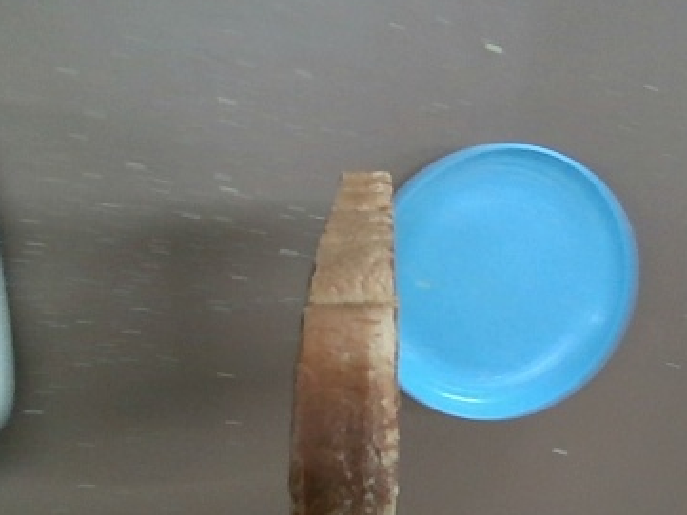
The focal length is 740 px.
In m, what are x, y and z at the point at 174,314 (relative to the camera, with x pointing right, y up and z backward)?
(-0.112, -0.038, -0.499)

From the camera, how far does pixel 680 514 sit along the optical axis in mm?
600

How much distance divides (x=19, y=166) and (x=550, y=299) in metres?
0.364

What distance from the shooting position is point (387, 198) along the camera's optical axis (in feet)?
0.652

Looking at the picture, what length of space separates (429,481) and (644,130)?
0.307 metres

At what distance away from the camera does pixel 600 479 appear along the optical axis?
58.1 cm

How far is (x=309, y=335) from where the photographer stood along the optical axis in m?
0.138

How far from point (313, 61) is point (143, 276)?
0.581ft

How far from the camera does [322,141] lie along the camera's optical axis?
49.0cm

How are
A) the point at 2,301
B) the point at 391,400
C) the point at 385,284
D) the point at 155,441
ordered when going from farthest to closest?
1. the point at 155,441
2. the point at 2,301
3. the point at 385,284
4. the point at 391,400

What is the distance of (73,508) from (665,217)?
476 mm

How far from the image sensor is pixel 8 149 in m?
0.462

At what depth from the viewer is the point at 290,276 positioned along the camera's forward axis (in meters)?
0.506

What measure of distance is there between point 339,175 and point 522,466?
27.1cm

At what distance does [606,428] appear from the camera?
1.873 ft

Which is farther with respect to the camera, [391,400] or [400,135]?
[400,135]

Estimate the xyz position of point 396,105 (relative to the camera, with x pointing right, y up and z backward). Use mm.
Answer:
(36, 101, -492)

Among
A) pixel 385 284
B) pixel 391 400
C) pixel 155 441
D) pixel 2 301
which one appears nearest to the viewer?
pixel 391 400

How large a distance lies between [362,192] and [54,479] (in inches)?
16.01

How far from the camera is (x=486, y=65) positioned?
1.628ft

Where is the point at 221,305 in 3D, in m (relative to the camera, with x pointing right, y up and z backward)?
(-0.081, -0.032, -0.502)

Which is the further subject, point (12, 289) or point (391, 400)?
point (12, 289)

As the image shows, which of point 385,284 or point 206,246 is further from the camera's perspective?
point 206,246
